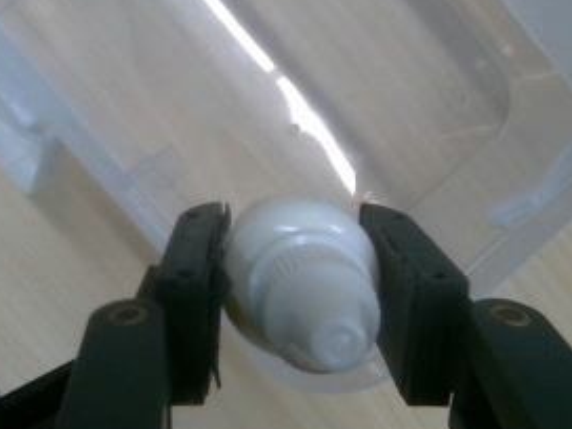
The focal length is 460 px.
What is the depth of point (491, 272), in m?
0.249
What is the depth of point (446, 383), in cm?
7.6
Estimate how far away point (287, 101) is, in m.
0.239
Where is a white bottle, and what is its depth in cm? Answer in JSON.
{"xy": [299, 255], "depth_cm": 7.7}
